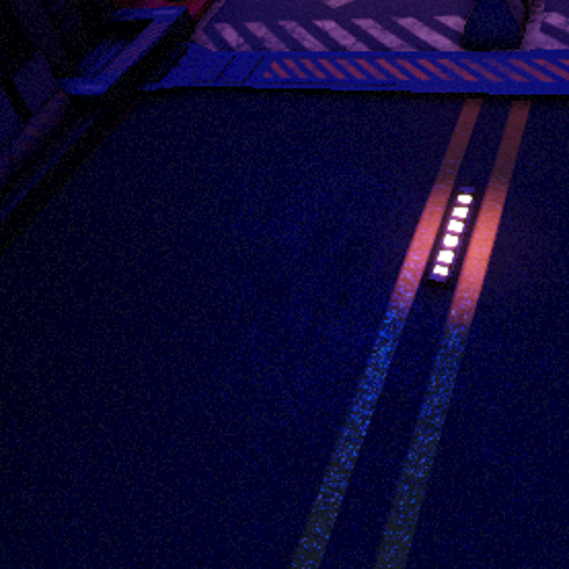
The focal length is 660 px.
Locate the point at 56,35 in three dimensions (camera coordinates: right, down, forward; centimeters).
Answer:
(-343, -373, 909)

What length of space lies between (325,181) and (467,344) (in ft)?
7.88

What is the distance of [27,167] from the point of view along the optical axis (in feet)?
26.3

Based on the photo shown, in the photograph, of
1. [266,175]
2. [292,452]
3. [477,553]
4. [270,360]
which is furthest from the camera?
[266,175]

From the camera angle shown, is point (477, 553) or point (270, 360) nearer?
point (477, 553)

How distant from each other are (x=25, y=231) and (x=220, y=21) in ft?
16.4

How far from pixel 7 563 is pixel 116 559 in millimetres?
845

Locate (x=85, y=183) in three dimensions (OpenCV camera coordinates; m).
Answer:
(-2.50, -1.27, 7.85)

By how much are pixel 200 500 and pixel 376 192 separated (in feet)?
11.2

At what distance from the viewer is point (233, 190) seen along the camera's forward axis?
718 cm

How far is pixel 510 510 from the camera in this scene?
14.9 ft

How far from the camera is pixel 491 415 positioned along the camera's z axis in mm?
4949

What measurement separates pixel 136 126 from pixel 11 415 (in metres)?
4.34

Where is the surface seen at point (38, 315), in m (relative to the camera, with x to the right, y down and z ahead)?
(-2.51, 0.30, 6.46)

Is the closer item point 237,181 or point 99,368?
point 99,368

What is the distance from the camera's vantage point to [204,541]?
4.71 meters

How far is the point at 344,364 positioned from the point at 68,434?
2324 millimetres

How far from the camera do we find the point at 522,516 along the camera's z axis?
449 centimetres

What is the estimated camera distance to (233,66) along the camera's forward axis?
890 cm

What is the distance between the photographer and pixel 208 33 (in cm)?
996

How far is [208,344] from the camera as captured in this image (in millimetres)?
5822

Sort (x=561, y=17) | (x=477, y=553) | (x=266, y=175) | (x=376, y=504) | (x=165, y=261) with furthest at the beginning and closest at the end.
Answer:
1. (x=561, y=17)
2. (x=266, y=175)
3. (x=165, y=261)
4. (x=376, y=504)
5. (x=477, y=553)

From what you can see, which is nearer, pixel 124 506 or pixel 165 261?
pixel 124 506
